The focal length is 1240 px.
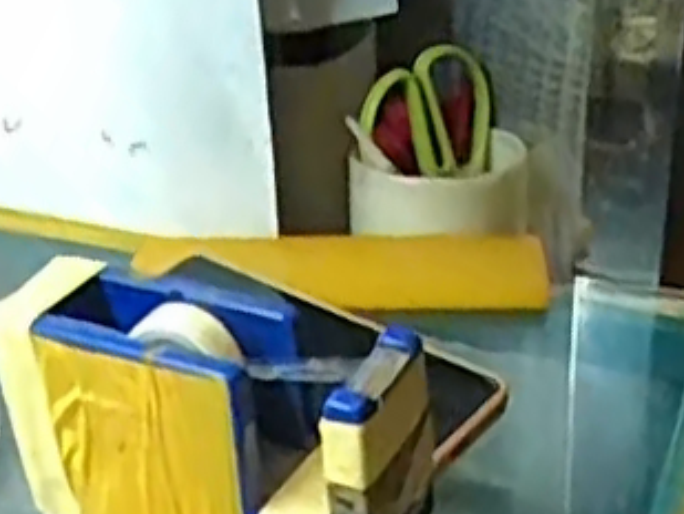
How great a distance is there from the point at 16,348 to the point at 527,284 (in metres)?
0.26

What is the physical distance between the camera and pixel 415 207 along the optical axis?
58.4cm

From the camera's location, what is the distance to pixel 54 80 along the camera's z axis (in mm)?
597

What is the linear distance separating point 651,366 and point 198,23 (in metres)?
0.25

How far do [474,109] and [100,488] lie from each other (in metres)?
0.31

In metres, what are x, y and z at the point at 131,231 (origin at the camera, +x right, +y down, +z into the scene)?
(-0.105, -0.013, 0.614)

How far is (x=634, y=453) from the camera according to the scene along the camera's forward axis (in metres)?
0.59

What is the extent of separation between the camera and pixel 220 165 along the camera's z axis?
580 millimetres

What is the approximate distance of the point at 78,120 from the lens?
602mm

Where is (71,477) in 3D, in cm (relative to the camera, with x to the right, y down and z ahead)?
(-8.9, 7.3, 40.1)

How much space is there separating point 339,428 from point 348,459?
0.01m

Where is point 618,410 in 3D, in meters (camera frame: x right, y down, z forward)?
(0.126, 0.070, 0.573)

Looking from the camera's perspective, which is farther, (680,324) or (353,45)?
(353,45)

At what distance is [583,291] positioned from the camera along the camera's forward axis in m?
0.55

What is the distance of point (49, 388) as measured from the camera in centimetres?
38.7

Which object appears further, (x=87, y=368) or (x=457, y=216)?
(x=457, y=216)

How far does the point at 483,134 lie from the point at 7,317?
0.997ft

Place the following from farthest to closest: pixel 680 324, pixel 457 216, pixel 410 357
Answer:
pixel 457 216 > pixel 680 324 > pixel 410 357

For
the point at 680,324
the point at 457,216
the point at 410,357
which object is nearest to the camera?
the point at 410,357

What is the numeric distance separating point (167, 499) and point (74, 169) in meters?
0.28

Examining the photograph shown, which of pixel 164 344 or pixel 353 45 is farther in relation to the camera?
pixel 353 45

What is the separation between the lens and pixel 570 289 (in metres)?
0.55

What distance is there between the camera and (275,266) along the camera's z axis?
0.58 meters
